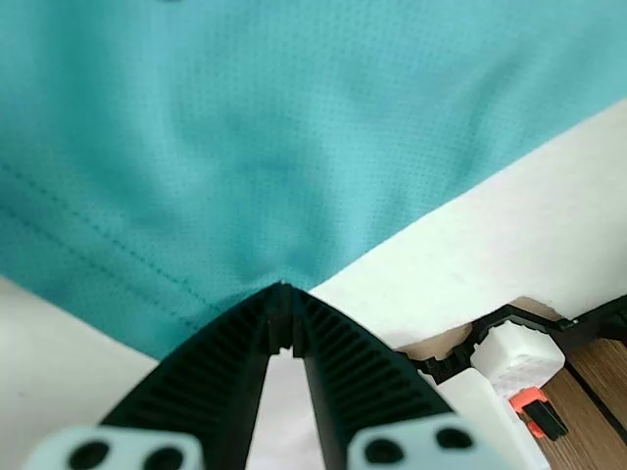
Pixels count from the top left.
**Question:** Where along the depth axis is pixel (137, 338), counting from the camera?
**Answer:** 13.2 centimetres

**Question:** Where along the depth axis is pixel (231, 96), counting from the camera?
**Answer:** 9.9 centimetres

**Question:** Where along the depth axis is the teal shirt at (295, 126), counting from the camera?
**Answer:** 10.6 centimetres

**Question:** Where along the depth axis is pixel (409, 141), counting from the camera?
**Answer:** 11.8 centimetres

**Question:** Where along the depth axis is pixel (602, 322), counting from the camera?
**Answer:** 24.1 centimetres

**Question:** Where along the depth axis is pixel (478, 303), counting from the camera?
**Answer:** 19.0 centimetres

